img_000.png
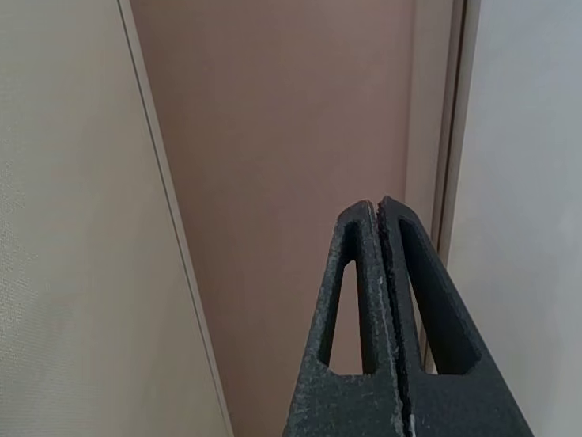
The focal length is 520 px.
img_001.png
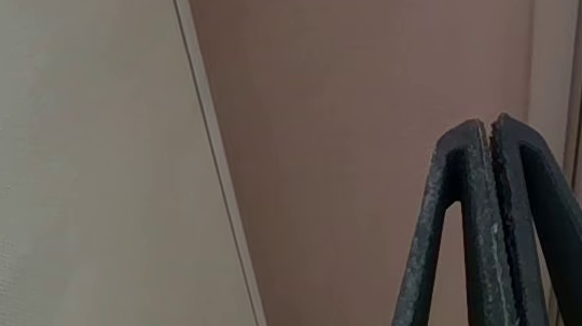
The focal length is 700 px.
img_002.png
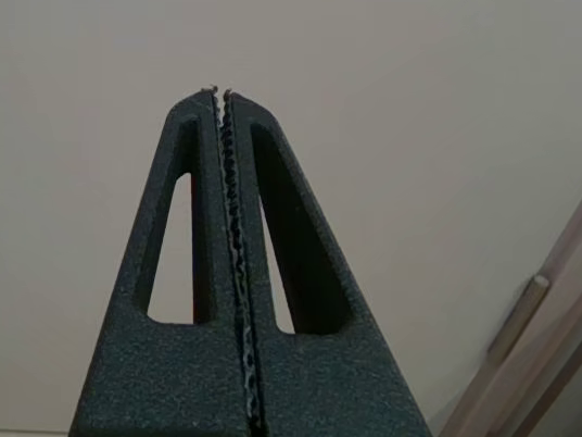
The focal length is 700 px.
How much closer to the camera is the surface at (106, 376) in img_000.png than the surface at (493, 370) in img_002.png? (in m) 0.460 m
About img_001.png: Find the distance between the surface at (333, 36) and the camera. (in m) 0.567 m
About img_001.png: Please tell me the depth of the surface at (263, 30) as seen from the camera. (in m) 0.576 m
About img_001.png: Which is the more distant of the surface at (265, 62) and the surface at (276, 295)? The surface at (276, 295)
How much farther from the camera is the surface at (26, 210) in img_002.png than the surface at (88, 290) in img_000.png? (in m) 0.258 m
